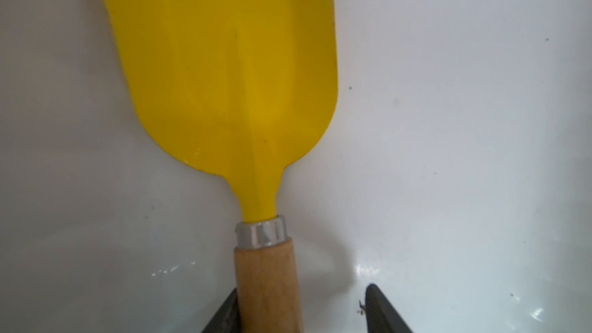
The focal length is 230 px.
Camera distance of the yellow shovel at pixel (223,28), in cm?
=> Approx. 7.5 cm
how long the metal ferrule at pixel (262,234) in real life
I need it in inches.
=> Approx. 0.6 in
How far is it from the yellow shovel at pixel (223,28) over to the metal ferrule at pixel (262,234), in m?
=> Approx. 0.064 m
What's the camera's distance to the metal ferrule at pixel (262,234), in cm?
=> Approx. 7.5 cm
